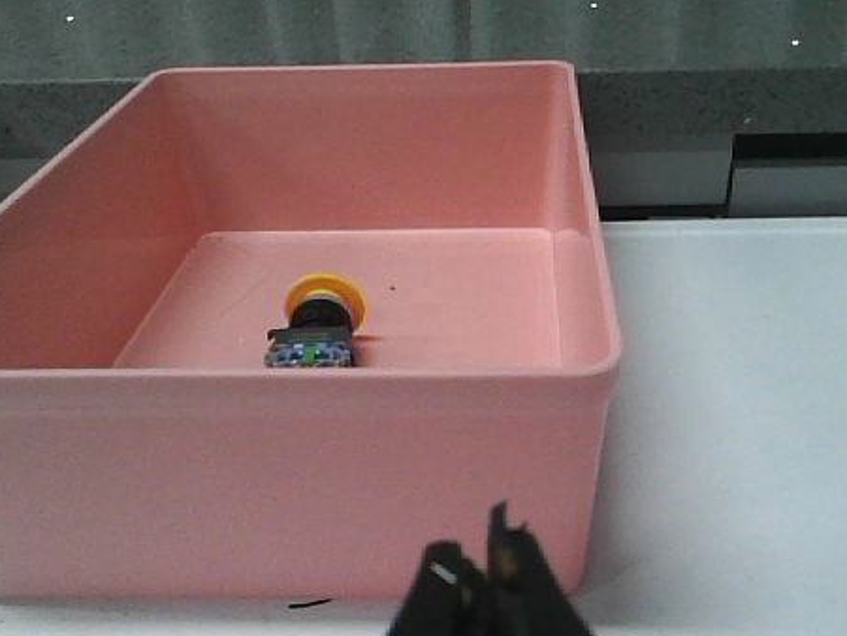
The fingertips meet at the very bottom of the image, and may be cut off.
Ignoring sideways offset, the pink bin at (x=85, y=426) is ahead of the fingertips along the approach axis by 6.0 inches.
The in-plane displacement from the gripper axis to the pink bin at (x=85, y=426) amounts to 4.6 inches left and 1.8 inches down.
